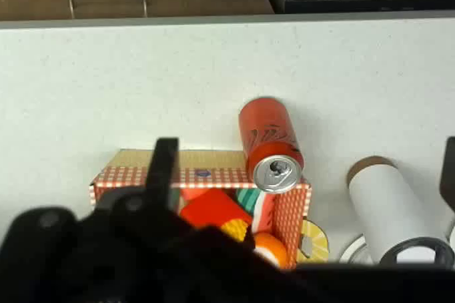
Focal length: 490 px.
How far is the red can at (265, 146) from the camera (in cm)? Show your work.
Physical span ≈ 6.0 cm
Edge pixels: (245, 153), (295, 136)
Span in pixels = √((295 − 245)² + (153 − 136)²) = 53 px
Distance = focal length × physical span ÷ span in pixels = 490 × 6.0 ÷ 53 = 55.5 cm
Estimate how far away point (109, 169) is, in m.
0.605
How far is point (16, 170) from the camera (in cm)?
67.3
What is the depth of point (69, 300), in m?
0.109
